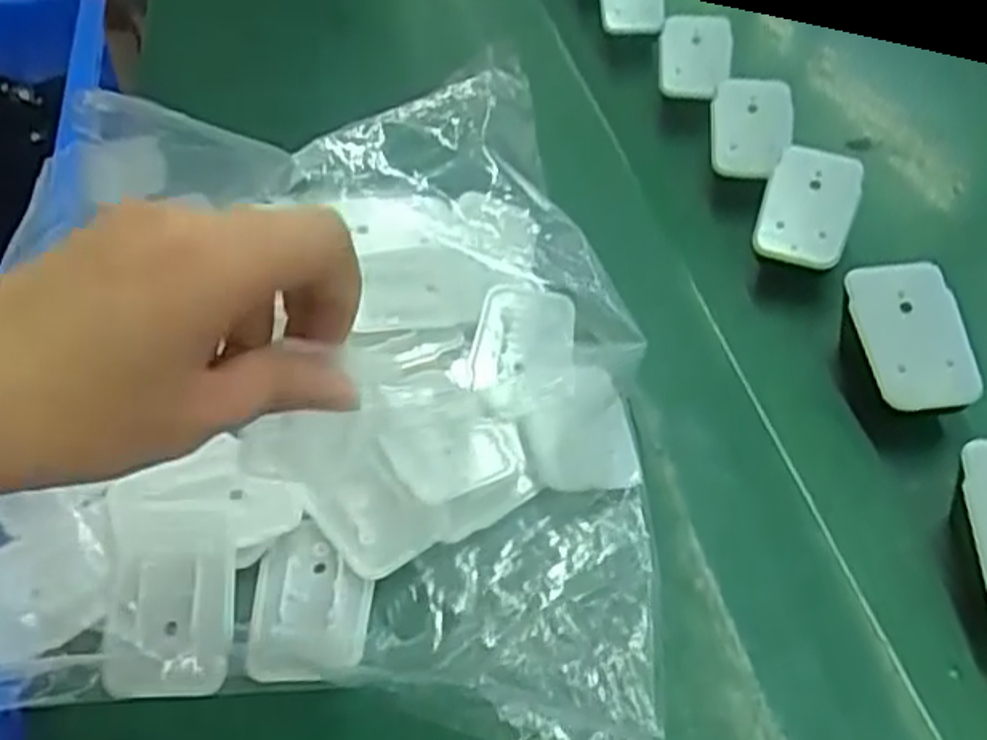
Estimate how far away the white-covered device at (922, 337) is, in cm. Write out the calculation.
Edge pixels: (888, 264), (936, 410)
Actual size ≈ 6.4 cm
Apparent size = √((936 - 888)² + (410 - 264)²) = 154 px
Focal length ≈ 960 px
Distance = focal length · actual size / apparent size = 960 · 6.4 / 154 = 39.9 cm
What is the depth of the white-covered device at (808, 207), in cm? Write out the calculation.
Edge pixels: (824, 151), (793, 265)
Actual size ≈ 5.7 cm
Apparent size = √((824 - 793)² + (265 - 151)²) = 118 px
Distance = focal length · actual size / apparent size = 960 · 5.7 / 118 = 46.4 cm
